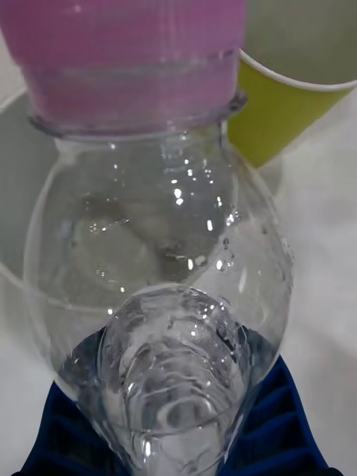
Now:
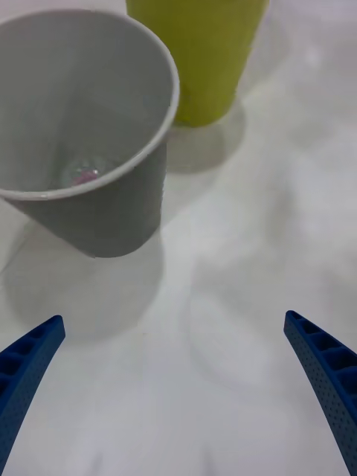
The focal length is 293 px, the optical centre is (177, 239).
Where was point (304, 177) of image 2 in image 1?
[321, 263]
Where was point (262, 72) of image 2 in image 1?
[318, 135]
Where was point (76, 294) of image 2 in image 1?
[73, 320]
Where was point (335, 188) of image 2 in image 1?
[346, 283]
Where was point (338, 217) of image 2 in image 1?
[339, 313]
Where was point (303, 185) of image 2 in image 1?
[318, 271]
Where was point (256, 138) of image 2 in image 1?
[290, 208]
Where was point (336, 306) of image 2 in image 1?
[308, 398]
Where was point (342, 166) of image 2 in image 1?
out of view
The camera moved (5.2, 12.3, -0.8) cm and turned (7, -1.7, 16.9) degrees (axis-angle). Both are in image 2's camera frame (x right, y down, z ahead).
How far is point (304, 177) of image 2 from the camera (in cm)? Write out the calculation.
Same point in image 1: (321, 263)
Lens distortion: small
Without the rotation = (321, 263) rotated by (-7, 1.7, -16.9) degrees = (339, 254)
Disparity in y = 254 − 177 = 77 px
Pixels from centre = 254 − 239 = 15 px
Depth = (focal length × move down − pixels from centre × move ahead) ÷ disparity = (293 × 12.3 − 15 × (-0.8)) ÷ 77 = (3603.9 − (-12)) ÷ 77 = 3615.9 ÷ 77 = 47.0 cm
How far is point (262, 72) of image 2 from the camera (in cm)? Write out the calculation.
Same point in image 1: (318, 135)
Lens distortion: small
Without the rotation = (318, 135) rotated by (-7, 1.7, -16.9) degrees = (292, 136)
Disparity in y = 136 − 72 = 64 px
Pixels from centre = 136 − 239 = -103 px
Depth = (focal length × move down − pixels from centre × move ahead) ÷ disparity = (293 × 12.3 − (-103) × (-0.8)) ÷ 64 = (3603.9 − 82.4) ÷ 64 = 3521.5 ÷ 64 = 55.0 cm
